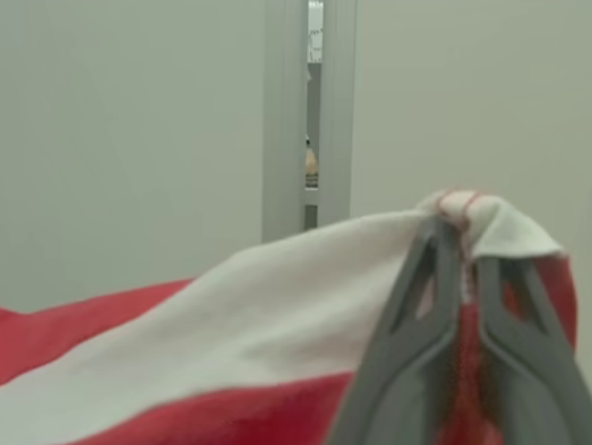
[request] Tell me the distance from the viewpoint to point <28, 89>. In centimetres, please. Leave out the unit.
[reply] 70.6
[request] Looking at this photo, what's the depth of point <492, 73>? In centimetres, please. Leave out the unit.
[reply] 55.6
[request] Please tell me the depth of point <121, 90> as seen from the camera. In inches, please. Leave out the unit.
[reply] 26.5
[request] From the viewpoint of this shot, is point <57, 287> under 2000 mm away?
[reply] Yes
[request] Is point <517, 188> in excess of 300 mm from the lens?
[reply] Yes
